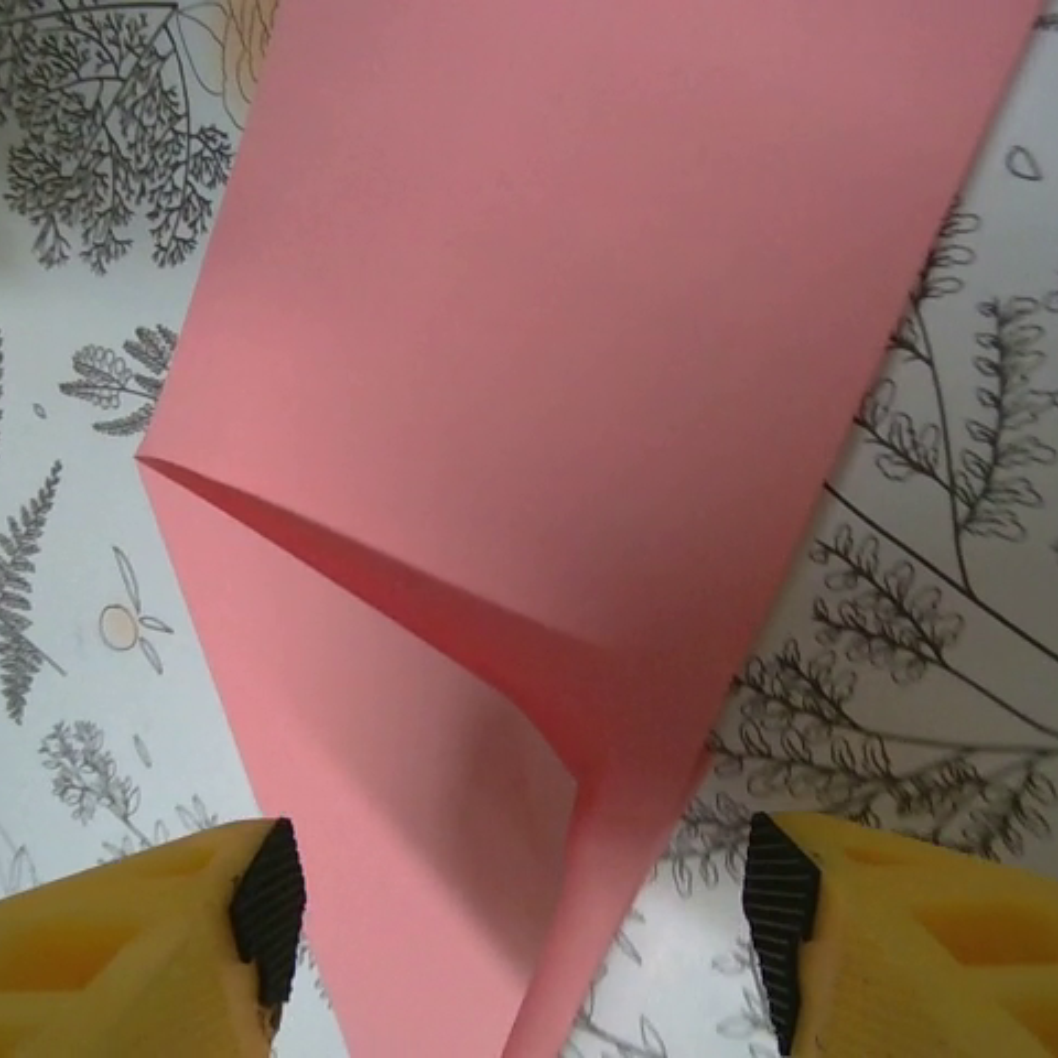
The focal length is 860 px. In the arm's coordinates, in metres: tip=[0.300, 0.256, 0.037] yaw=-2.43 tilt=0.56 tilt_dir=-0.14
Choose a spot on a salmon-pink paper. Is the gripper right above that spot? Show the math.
Salmon-pink paper: at (560, 265)
Going straight down, the gripper lands at: (591, 789)
Error right in the picture ~ -0.002 m
Error up in the picture ~ 0.069 m
Picture right, in the arm's axes = (cos(yaw), sin(yaw)) = (cos(-2.43), sin(-2.43)) = (-0.757, -0.653)
Picture up, in the arm's axes = (-sin(yaw), cos(yaw)) = (0.653, -0.757)
Move = error right * picture right + error up * picture up = -0.002 * (-0.757, -0.653) + 0.069 * (0.653, -0.757) = (0.047, -0.051) m
Target = tip + move = (0.300, 0.256) + (0.047, -0.051) = (0.347, 0.205) m
Distance to move = sqrt(0.047**2 + (-0.051)**2) = 0.069 m
Lined up (within 0.02 m)? 0.069 >= 0.02, so no
